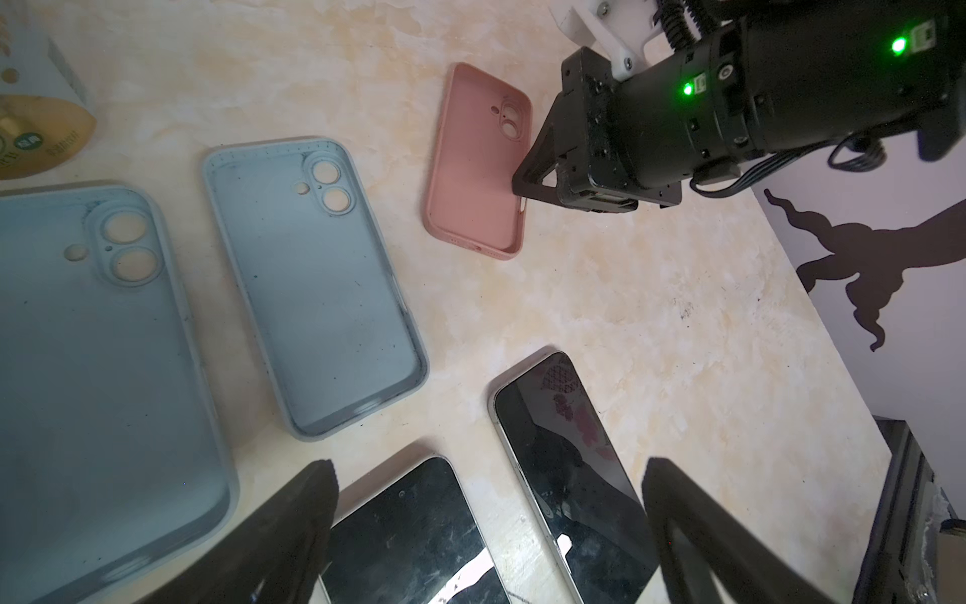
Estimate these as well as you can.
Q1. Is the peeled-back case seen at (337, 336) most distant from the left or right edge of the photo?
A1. Right

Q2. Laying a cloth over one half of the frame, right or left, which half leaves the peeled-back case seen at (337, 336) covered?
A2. Left

